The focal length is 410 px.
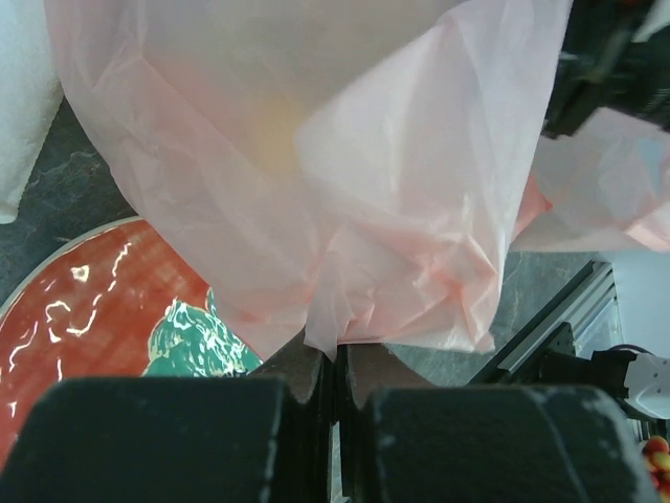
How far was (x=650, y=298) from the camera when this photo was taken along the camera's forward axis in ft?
2.511

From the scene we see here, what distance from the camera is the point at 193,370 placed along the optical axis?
11.97 inches

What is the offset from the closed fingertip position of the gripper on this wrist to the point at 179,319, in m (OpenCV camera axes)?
(-0.116, 0.029, 0.148)

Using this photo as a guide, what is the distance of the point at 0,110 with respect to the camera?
0.208m

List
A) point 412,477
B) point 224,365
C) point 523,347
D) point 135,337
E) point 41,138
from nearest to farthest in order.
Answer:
point 412,477 < point 41,138 < point 135,337 < point 224,365 < point 523,347

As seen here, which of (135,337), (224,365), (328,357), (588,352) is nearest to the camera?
(328,357)

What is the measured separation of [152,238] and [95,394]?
0.264m

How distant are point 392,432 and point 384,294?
0.073 meters

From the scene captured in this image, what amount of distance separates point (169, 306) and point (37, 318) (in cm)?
7.8

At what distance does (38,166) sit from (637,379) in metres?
0.634

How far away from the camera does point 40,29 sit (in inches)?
8.59

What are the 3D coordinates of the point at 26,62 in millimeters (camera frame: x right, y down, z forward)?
(-166, -101, 215)

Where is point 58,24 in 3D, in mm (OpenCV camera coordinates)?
(-152, -123, 218)

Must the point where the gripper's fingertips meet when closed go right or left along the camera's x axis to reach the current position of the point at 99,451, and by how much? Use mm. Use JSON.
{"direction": "left", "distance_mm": 16}

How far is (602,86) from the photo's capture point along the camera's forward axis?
0.164 metres

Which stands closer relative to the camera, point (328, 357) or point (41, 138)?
point (328, 357)

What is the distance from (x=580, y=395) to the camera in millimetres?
33

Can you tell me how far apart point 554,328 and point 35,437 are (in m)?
0.724

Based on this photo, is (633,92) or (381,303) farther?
(633,92)

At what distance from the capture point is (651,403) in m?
0.475

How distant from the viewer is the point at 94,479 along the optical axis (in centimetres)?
2.9

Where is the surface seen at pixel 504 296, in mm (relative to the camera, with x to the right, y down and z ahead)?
(226, 59, 567)

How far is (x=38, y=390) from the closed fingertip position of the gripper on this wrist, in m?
0.211

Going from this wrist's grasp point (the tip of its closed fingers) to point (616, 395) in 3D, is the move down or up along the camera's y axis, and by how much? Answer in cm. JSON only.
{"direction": "down", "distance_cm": 15.9}

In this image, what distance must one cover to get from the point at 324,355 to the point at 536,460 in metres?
0.065

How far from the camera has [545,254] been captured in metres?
0.639

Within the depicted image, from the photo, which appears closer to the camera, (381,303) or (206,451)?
(206,451)
